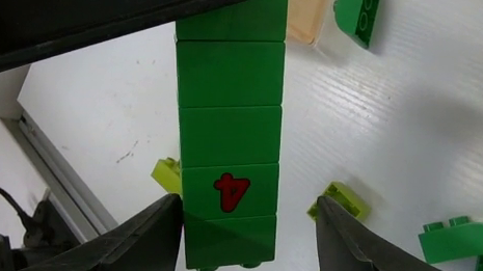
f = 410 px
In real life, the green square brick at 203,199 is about 30 millimeters long.
